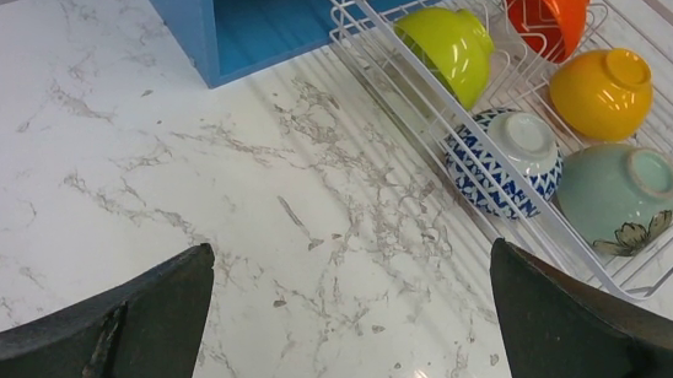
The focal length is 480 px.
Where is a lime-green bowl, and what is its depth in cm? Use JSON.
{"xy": [451, 39], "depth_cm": 42.4}
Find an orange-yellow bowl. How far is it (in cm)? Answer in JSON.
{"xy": [601, 91], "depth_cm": 49.9}
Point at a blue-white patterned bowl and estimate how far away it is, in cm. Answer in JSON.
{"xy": [522, 134], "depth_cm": 43.1}
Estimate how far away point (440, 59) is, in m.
0.417
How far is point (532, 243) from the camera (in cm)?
47.5
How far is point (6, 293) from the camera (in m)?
0.367
